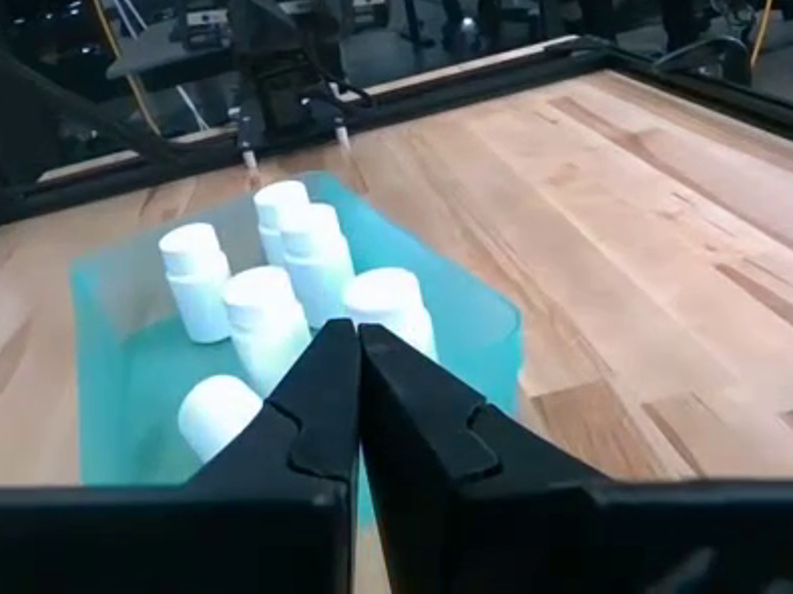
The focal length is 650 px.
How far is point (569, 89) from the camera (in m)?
0.710
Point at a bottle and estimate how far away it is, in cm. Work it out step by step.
Location: (195, 259)
Edge pixels: (185, 225), (216, 339)
Size in the image = √((216 − 185)² + (339 − 225)²) = 118 px
Real size ≈ 7.6 cm
Depth = focal length × real size / size in the image = 650 × 7.6 / 118 = 41.9 cm
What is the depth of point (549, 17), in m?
2.709
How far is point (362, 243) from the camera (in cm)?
39.2
